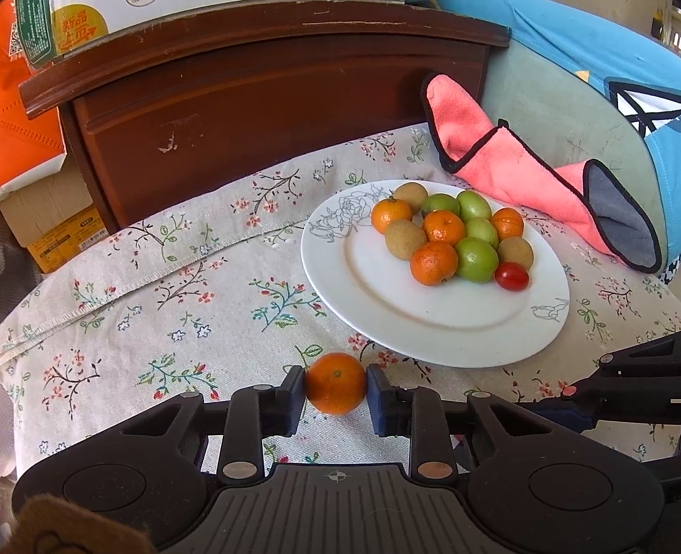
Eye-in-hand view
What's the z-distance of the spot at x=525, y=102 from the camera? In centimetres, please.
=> 32.9 centimetres
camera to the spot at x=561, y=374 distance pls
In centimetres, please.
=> 17.4 centimetres
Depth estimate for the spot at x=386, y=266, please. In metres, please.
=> 0.232 metres
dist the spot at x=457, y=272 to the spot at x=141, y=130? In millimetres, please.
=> 250 millimetres
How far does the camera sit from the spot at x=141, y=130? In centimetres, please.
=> 19.7 centimetres
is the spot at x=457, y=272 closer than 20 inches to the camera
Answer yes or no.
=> yes
